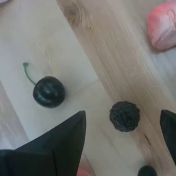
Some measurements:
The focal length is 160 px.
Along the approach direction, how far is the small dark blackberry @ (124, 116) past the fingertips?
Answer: Approximately 0.7 centimetres
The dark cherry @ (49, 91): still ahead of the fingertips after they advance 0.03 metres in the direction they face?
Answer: No
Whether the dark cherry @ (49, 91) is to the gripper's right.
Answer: No
